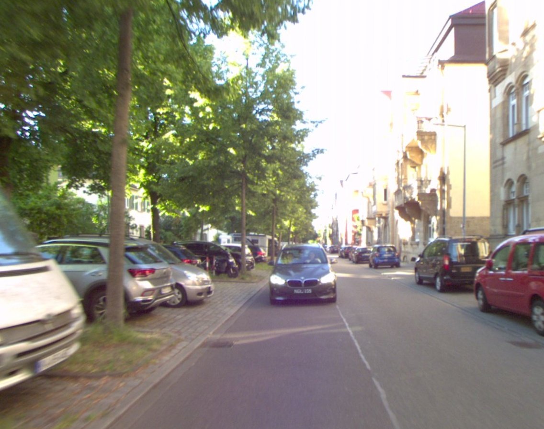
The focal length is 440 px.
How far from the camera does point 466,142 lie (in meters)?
20.1

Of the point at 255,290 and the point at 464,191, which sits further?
the point at 464,191

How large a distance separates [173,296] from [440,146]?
20.0 m

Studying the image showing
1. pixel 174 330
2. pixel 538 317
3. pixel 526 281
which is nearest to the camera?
pixel 538 317

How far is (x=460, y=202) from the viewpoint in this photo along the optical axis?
2389 cm

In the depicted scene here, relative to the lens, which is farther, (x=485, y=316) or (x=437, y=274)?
(x=437, y=274)

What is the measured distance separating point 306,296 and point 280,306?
1.20 m

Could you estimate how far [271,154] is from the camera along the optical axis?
17.4 m

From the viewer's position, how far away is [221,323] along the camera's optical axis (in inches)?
375

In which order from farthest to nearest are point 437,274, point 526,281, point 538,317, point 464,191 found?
point 464,191, point 437,274, point 526,281, point 538,317

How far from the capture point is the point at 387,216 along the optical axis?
40.4 metres

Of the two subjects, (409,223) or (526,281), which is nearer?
(526,281)

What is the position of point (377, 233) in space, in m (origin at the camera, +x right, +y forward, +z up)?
(12.07, 47.72, -2.24)

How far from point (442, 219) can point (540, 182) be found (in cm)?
1085

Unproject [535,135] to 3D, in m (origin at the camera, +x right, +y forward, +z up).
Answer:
(8.84, 14.00, 2.61)

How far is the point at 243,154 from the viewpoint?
59.0ft

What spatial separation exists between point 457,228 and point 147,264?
64.8 feet

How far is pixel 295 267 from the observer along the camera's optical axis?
468 inches

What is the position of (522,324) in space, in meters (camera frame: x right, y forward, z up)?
(5.34, 8.59, -2.31)

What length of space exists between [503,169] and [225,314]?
12419 millimetres

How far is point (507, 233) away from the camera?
1600 cm

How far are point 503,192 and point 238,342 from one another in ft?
43.4

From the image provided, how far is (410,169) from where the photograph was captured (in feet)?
94.0
